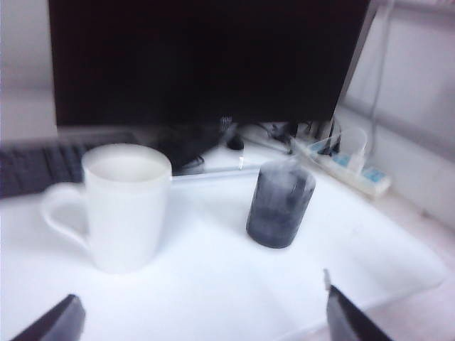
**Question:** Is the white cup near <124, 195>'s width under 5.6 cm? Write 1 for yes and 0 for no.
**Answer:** 0

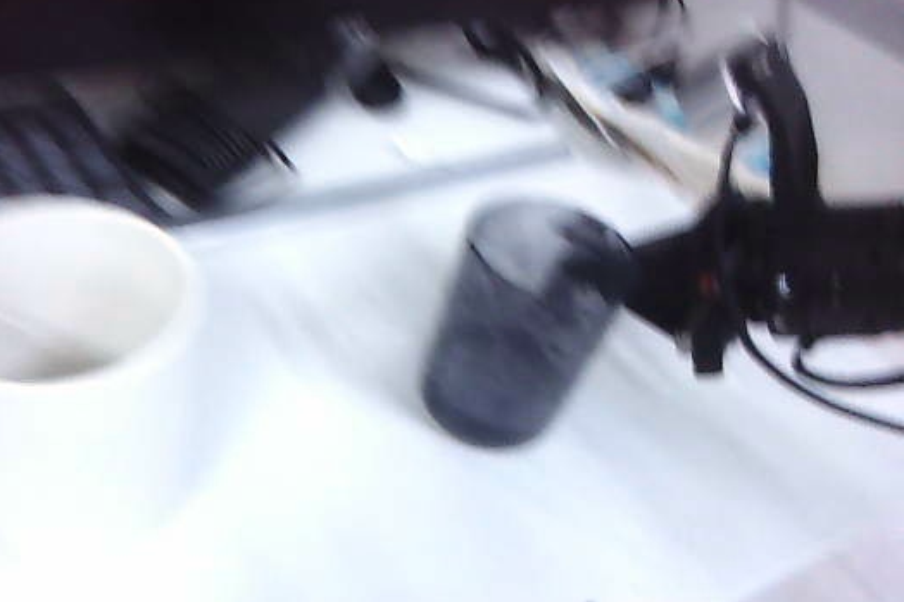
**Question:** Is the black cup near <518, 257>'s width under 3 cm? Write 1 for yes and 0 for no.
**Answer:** 0

